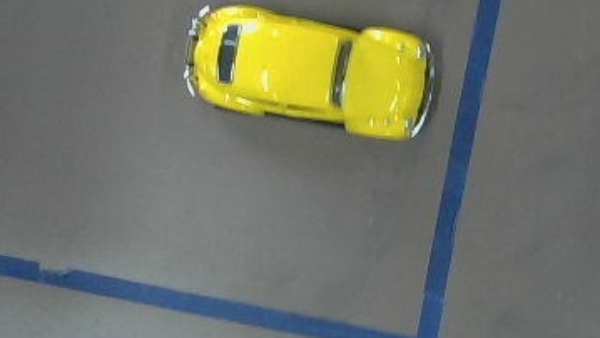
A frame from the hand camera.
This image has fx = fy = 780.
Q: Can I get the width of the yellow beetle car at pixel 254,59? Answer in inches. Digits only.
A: 1.7
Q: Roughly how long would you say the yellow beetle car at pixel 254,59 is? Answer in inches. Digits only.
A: 4.5
